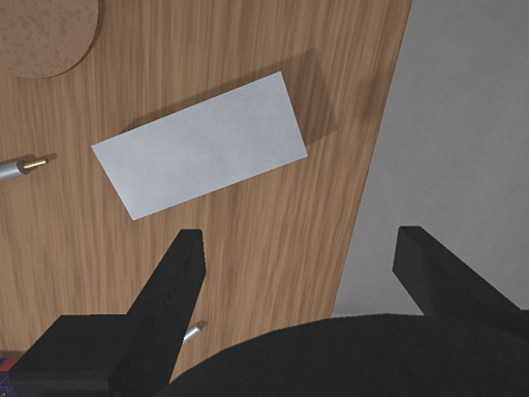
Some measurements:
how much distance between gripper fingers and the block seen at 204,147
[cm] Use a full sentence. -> The straight-line distance between the gripper tips and the block seen at 204,147 is 9.8 cm.
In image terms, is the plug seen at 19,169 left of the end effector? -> yes
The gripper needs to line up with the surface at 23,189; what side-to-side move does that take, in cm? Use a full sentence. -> For the fingers to line up with the surface at 23,189, the hand should shift 19.6 cm to the left.
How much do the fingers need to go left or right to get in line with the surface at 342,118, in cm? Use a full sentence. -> Measured sideways from the fingers, the position of the surface at 342,118 is 4.1 cm to the right.
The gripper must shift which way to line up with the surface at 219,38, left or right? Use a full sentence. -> Relative to my fingers, the surface at 219,38 is on my left.
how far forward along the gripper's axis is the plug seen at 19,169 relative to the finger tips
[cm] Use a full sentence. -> In the pointing direction, the distance still to close between the jaws and the plug seen at 19,169 is 8.8 cm.
